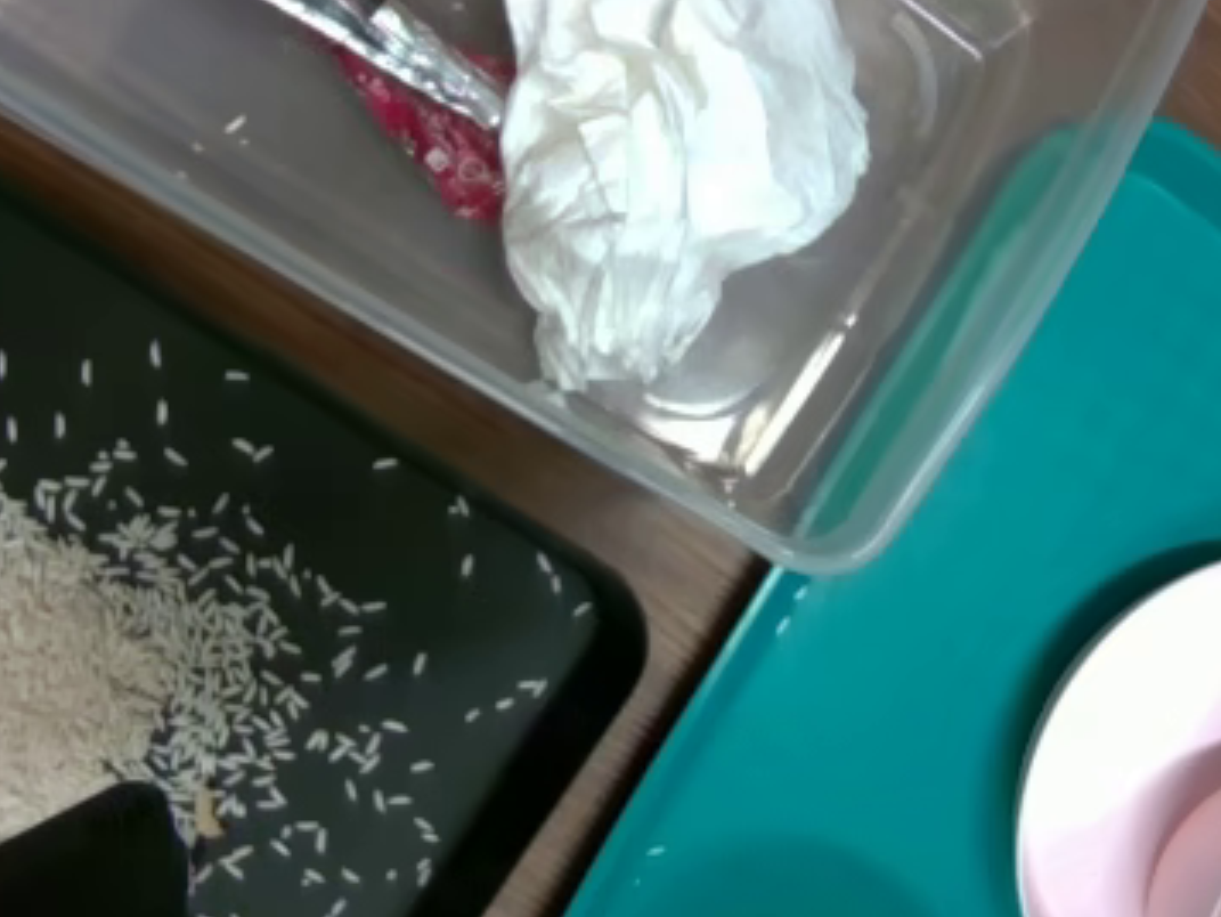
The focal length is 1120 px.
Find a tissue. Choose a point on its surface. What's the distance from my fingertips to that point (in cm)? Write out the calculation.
Where the fingertips would meet: at (708, 849), depth ≈ 9.5 cm
Tissue: at (682, 121), depth ≈ 29.5 cm
Ahead = object depth − fingertip depth = 29.5 − 9.5 = 20.0 cm
Right of the fingertips ≈ -0.9 cm
Down from the fingertips ≈ -12.3 cm
Total distance = √(ahead² + right² + down²) = √(20.0² + (-0.9)² + (-12.3)²) = 23.5 cm
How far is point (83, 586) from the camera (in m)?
0.316
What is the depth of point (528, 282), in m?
0.296
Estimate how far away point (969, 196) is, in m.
0.352
